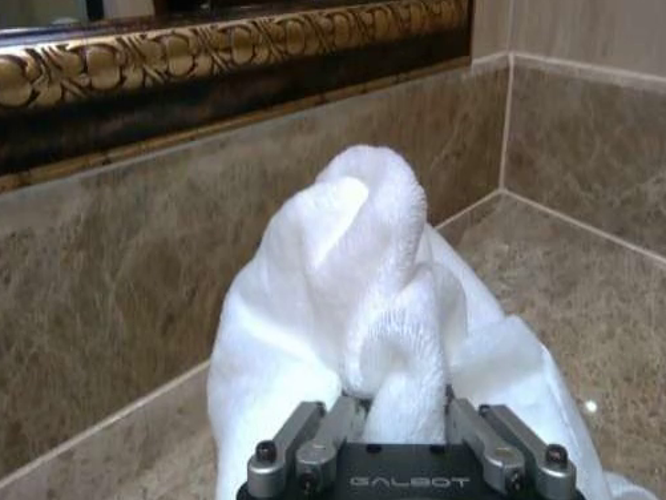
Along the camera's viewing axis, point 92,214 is 0.245 m out.
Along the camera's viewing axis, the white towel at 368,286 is 0.182 m out.
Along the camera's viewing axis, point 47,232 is 0.234 m out.
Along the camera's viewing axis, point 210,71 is 0.255 m out.
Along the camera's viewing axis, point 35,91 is 0.213 m out.
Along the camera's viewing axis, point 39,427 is 0.255 m out.
